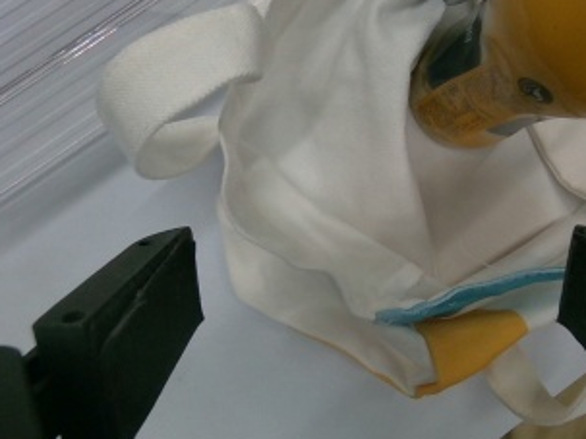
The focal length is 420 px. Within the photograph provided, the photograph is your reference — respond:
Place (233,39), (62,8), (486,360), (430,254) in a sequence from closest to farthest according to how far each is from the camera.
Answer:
1. (233,39)
2. (486,360)
3. (430,254)
4. (62,8)

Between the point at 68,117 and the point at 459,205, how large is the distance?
0.674ft

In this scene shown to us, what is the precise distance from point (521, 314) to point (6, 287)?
24.1 cm

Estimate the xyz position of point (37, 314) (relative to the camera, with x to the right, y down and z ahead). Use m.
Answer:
(-0.128, 0.048, 0.224)

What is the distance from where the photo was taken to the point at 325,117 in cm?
18.1

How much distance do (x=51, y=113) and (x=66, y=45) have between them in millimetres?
34

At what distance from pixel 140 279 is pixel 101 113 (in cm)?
7.8

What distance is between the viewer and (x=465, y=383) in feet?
0.75

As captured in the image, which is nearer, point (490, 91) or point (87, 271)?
point (490, 91)

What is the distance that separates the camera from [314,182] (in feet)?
0.62

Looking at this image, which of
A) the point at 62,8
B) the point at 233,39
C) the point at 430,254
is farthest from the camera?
the point at 62,8

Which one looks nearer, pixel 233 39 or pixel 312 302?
pixel 233 39

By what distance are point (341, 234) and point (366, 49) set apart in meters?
0.07

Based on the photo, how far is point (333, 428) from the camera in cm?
23.0

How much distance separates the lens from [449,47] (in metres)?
0.16

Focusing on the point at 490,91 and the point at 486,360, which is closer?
the point at 490,91

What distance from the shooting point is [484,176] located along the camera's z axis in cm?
22.1

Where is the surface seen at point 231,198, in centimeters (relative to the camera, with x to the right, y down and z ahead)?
(-2.0, -0.7, 14.4)

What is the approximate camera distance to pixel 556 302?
6.11 inches

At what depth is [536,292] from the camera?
15.4cm

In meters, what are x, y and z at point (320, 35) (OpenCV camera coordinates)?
(0.013, -0.083, 0.187)

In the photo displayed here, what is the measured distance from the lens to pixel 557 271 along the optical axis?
139 mm

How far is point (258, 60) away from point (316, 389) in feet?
0.58
